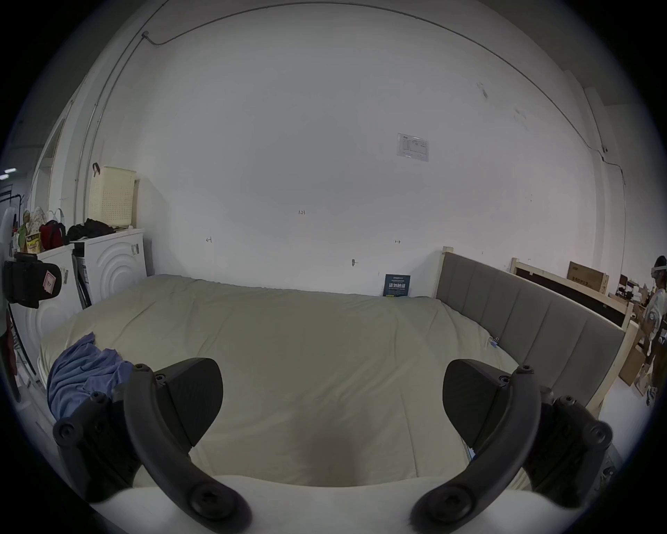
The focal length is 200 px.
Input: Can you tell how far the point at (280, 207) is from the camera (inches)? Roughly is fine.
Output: Approximately 45 in
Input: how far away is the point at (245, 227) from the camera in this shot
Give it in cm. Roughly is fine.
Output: Approximately 116 cm
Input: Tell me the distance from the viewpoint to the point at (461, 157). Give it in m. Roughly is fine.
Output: Approximately 1.07 m
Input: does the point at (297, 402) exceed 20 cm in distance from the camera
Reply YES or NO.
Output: YES
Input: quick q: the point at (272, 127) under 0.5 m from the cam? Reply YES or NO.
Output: NO
